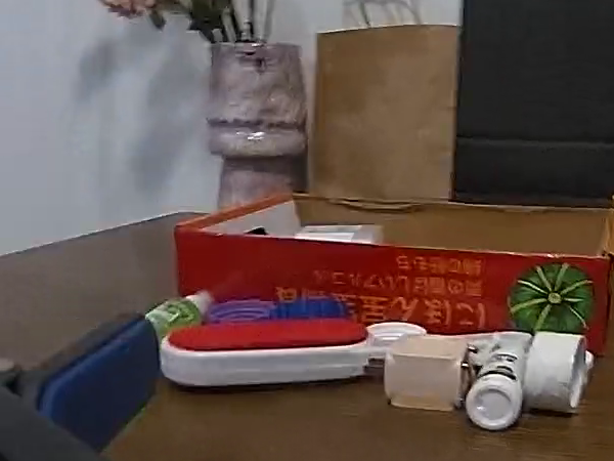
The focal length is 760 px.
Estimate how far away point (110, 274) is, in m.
0.70
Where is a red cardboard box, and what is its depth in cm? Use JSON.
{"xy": [449, 263], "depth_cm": 51.4}
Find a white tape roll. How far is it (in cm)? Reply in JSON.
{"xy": [558, 361], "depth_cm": 39.3}
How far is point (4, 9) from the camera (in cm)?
124.5
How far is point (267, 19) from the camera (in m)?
1.04
